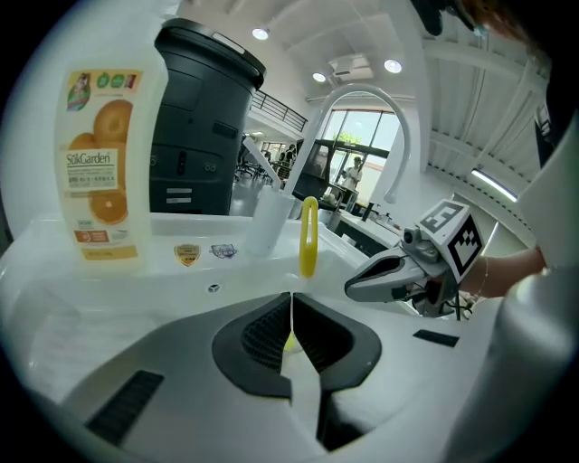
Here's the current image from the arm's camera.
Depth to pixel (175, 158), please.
36.0 cm
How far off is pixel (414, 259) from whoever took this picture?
14.1 cm
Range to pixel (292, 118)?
534.6 cm
